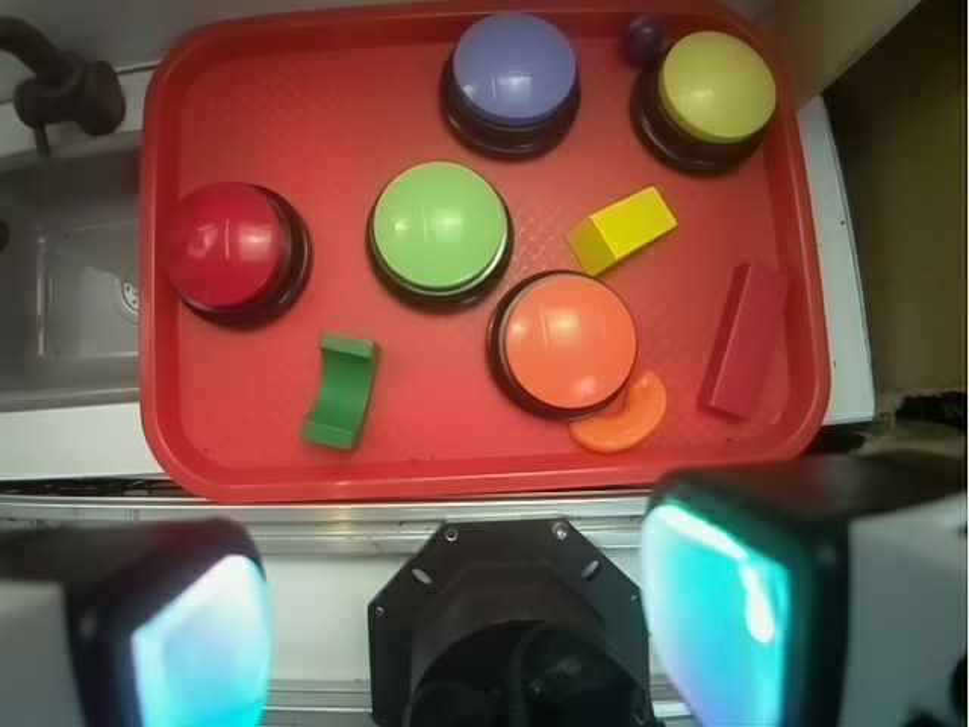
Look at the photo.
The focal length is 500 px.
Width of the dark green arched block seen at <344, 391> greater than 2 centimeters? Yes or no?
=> Yes.
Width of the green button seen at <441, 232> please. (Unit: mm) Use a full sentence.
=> To grasp the green button seen at <441, 232>, the gripper must open about 77 millimeters.
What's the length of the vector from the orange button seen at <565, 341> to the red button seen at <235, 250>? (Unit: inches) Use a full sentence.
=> The segment joining the orange button seen at <565, 341> and the red button seen at <235, 250> has a length of 7.3 inches.
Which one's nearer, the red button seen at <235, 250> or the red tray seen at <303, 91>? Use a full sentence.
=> Depth-wise, of the red button seen at <235, 250> and the red tray seen at <303, 91>, the nearer is the red button.
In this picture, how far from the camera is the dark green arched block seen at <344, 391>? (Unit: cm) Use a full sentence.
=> Looking through the camera, the dark green arched block seen at <344, 391> is about 27.8 centimeters away.
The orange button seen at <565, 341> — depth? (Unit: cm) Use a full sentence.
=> The camera sees the orange button seen at <565, 341> at a depth of 26.6 centimeters.
